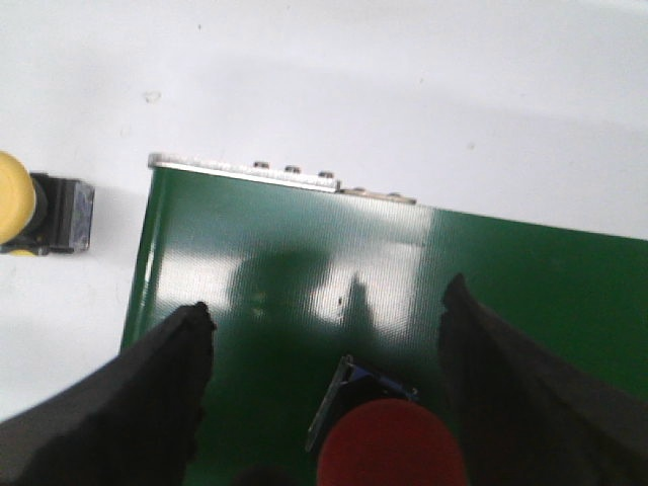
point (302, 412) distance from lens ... 20 centimeters
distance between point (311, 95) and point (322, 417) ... 17 centimeters
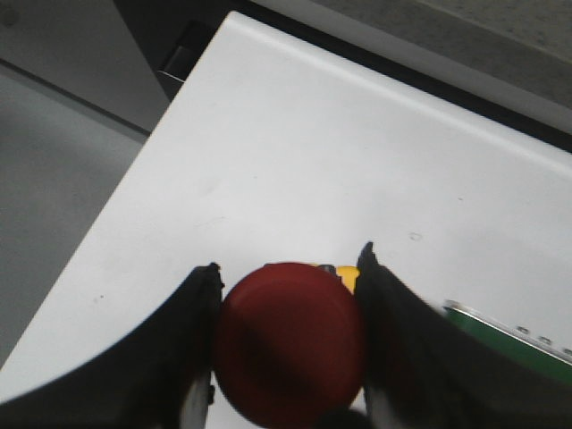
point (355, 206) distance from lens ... 34 centimeters
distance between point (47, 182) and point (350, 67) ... 101 centimeters
